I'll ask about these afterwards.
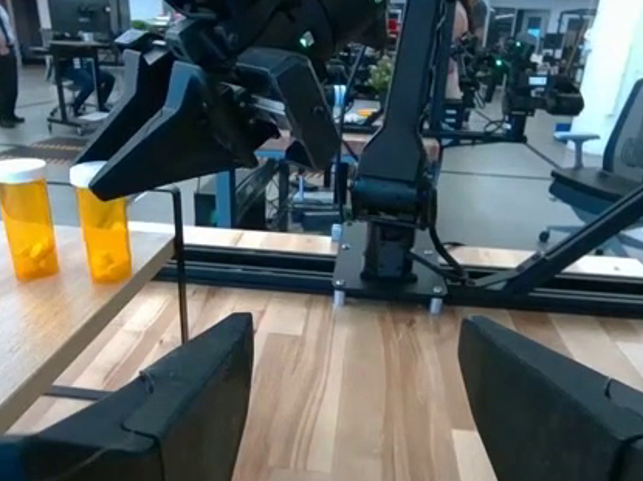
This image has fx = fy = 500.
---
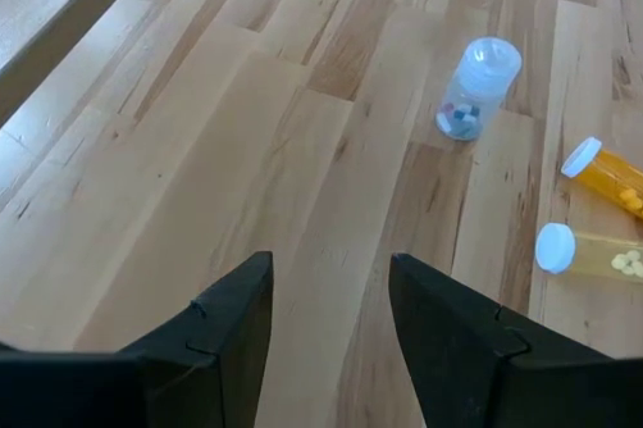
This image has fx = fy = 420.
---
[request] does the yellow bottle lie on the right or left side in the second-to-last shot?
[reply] Left.
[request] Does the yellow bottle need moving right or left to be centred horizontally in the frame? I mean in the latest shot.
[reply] Left.
